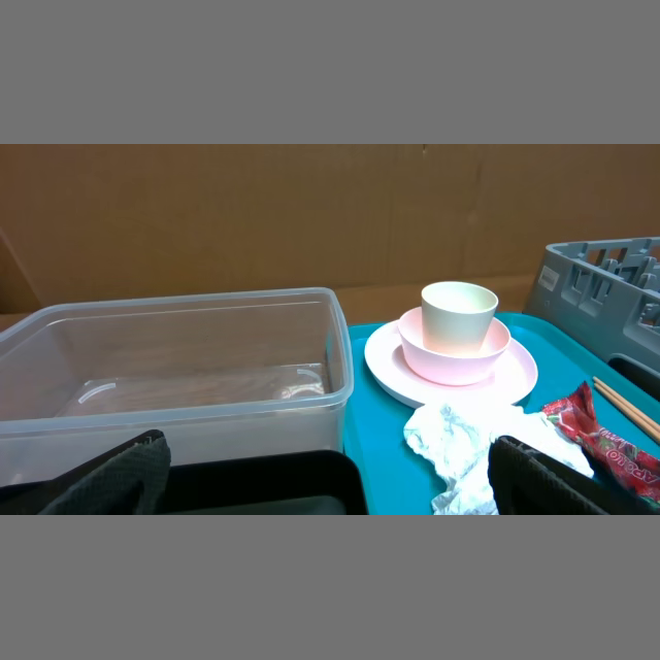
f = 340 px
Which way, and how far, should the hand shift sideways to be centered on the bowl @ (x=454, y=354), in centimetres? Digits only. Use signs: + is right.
12.7
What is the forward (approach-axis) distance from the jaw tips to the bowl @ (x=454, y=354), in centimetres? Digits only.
22.9
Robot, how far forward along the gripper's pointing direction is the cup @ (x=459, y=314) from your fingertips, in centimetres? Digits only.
22.7
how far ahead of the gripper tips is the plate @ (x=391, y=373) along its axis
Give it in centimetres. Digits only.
23.7
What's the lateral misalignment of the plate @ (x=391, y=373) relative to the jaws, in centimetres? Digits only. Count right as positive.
6.6
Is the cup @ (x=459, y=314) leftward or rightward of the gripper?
right
